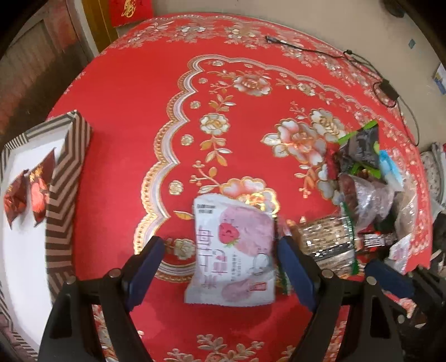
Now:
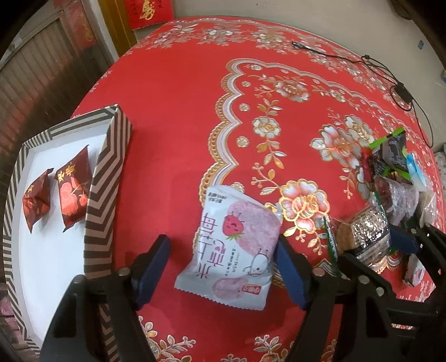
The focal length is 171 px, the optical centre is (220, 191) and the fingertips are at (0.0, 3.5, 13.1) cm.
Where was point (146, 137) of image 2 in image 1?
[103, 140]
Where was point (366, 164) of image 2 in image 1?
[331, 160]
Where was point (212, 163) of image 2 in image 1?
[155, 162]
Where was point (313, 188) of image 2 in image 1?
[259, 187]
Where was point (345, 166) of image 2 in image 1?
[303, 162]
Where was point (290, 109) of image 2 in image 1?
[245, 104]
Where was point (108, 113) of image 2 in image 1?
[70, 118]
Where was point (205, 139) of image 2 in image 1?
[151, 139]
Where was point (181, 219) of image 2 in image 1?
[125, 215]
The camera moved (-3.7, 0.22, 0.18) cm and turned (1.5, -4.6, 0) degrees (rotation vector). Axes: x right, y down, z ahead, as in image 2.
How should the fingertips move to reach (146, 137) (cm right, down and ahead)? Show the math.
In image 1: (103, 140)
Lens distortion: too large to triangulate
Depth ≈ 14.7 cm
Right of the camera ≈ -7.1 cm
Down from the camera ≈ -5.2 cm
From the fingertips = (right, down, depth) - fingertips = (-7.1, -5.2, 14.7) - (0.0, 3.5, 13.1) = (-7.1, -8.7, 1.6) cm
Between the fingers? no
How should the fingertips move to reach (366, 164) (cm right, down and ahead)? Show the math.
In image 1: (331, 160)
Lens distortion: too large to triangulate
Depth ≈ 13.8 cm
Right of the camera ≈ 16.4 cm
Down from the camera ≈ -3.1 cm
From the fingertips = (right, down, depth) - fingertips = (16.4, -3.1, 13.8) - (0.0, 3.5, 13.1) = (16.4, -6.6, 0.7) cm
Between the fingers? no
